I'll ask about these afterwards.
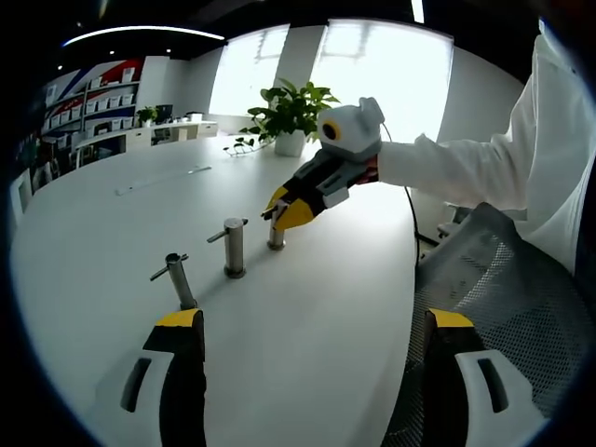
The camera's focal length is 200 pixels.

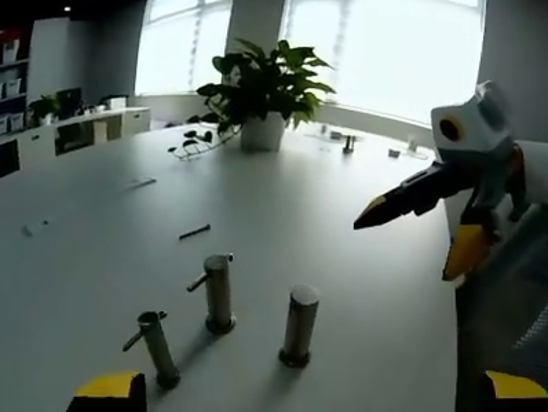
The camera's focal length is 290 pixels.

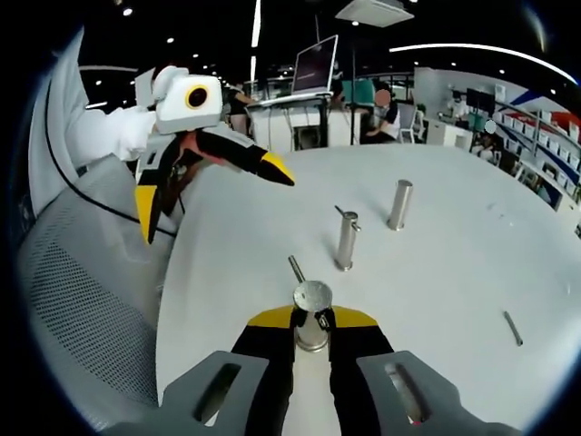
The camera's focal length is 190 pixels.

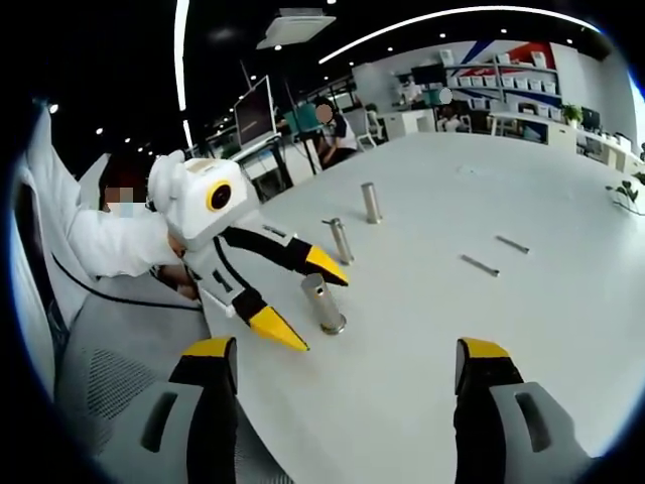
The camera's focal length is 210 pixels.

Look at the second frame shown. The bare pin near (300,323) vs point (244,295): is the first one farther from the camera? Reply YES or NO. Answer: NO
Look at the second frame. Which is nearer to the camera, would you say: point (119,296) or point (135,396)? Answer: point (135,396)
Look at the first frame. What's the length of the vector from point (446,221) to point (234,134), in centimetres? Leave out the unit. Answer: 368.9
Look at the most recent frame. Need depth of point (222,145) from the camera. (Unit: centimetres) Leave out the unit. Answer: 384.5
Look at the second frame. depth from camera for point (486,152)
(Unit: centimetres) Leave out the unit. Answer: 20.9
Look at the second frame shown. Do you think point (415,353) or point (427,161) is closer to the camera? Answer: point (415,353)
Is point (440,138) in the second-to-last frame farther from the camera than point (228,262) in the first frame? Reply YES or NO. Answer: YES
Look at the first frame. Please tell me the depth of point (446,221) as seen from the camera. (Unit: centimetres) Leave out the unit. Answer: 200.4
